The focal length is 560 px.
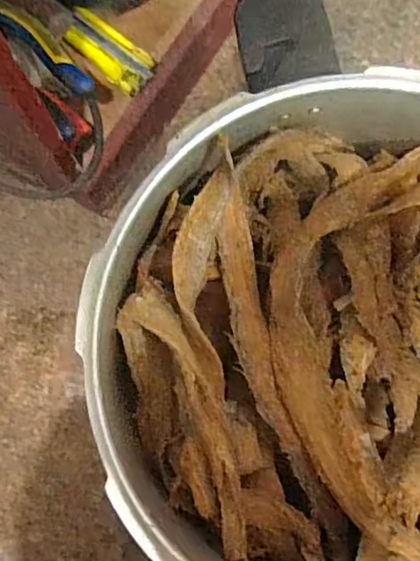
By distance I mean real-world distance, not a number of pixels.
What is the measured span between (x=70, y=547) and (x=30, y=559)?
1.49 inches

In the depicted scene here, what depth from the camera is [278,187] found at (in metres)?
0.436

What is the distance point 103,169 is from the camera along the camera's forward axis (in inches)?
18.82

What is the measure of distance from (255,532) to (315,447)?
7.2cm

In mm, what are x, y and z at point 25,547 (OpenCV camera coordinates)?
(-175, 253, 518)

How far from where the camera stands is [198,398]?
0.365 metres

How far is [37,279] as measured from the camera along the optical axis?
553 millimetres

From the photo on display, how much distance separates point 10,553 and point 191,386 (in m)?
0.303

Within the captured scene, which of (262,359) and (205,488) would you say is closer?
(205,488)

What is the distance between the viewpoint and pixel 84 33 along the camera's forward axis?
47.2 centimetres

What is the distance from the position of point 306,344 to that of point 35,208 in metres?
0.311

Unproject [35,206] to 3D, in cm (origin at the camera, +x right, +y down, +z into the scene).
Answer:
(-17.3, -7.3, 56.0)

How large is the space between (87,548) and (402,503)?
31.9cm

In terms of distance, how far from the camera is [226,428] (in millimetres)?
380

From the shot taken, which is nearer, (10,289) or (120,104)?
(120,104)

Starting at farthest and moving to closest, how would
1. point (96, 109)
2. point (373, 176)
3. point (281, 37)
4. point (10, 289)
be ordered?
point (10, 289), point (96, 109), point (373, 176), point (281, 37)

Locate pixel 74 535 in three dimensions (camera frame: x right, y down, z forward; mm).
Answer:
(-131, 247, 529)

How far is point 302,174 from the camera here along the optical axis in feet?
1.398

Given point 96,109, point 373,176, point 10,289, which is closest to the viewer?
point 373,176

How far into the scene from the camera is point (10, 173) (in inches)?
22.18

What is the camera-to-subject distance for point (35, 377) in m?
0.542

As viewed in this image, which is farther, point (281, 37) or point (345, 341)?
point (345, 341)

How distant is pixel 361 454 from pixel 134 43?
37.4 centimetres
